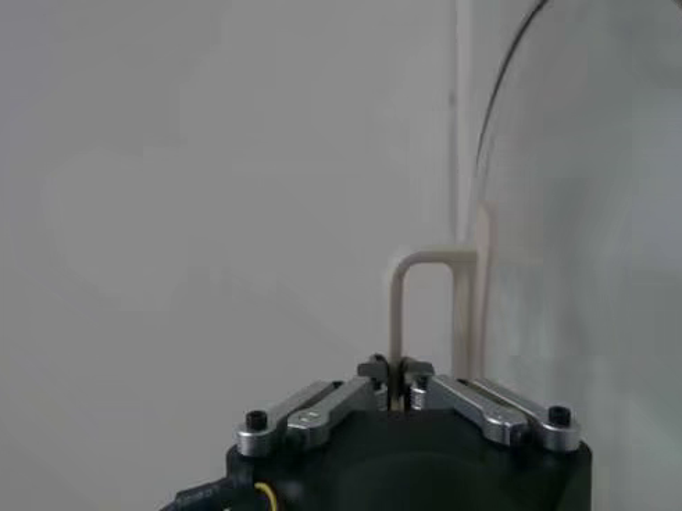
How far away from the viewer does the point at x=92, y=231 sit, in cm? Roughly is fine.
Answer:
56
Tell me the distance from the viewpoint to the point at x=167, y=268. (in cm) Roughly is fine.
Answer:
56
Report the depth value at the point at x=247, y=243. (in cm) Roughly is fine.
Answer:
55
